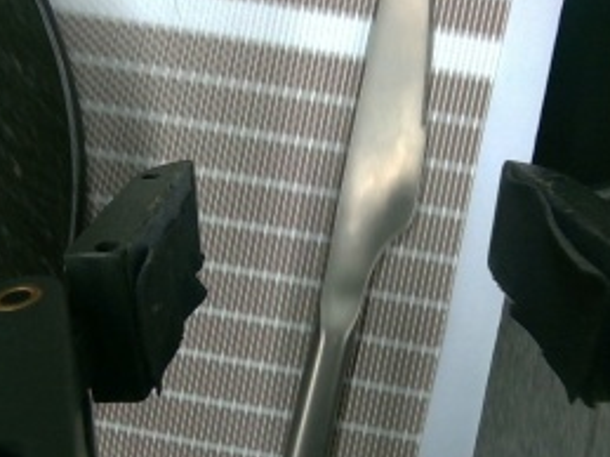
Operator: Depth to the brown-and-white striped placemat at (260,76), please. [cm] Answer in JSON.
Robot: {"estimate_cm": 13.7}
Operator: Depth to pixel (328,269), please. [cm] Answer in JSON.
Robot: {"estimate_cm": 13.8}
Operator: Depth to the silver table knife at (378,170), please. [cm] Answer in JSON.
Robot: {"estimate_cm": 13.5}
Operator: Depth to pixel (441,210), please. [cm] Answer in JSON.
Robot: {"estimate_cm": 13.8}
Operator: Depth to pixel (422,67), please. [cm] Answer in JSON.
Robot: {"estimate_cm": 13.3}
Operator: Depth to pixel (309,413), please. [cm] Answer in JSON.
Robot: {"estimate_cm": 14.1}
